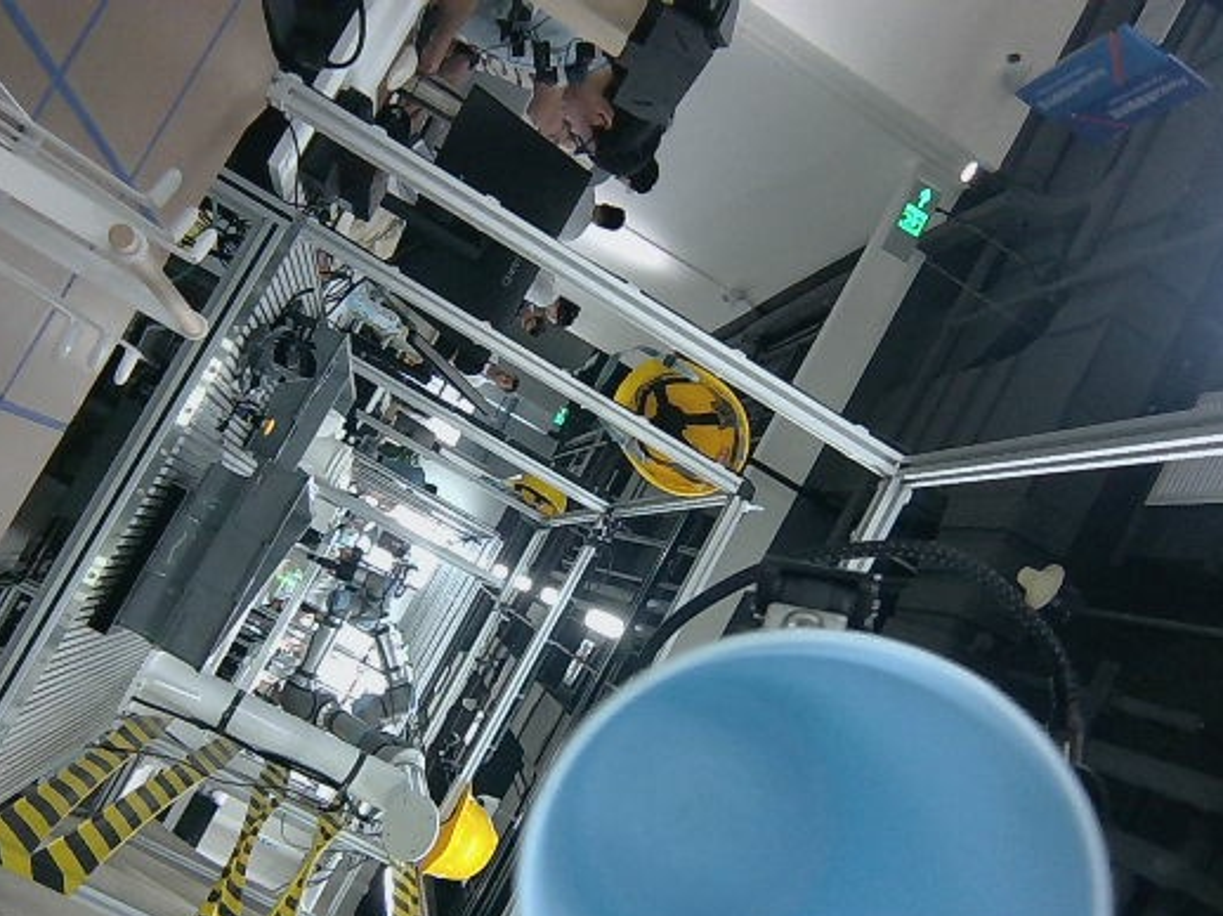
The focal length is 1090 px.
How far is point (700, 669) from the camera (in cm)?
25.3
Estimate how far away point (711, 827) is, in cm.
26.3
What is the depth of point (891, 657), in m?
0.217
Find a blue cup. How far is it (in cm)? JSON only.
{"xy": [775, 839], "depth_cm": 26.1}
